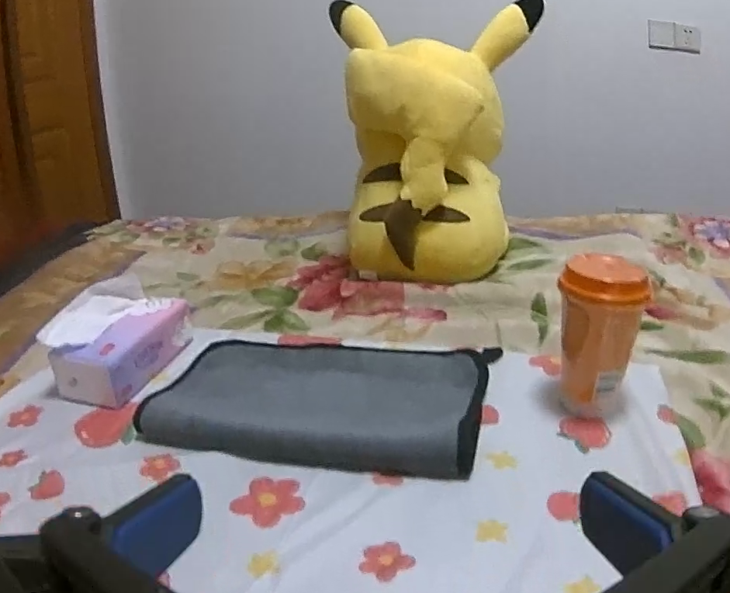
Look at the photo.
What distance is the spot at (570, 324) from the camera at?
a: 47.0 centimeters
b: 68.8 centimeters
a
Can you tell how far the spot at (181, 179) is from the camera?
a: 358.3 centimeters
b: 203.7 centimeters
b
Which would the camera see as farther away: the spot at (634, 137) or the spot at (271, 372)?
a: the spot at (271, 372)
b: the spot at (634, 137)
b
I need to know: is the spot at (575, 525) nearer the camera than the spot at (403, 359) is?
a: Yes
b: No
a
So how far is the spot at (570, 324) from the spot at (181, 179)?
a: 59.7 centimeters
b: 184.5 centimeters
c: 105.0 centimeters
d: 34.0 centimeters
b
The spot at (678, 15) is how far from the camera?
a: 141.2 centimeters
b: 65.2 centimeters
a
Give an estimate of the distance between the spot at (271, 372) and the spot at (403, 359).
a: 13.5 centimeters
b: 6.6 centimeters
a
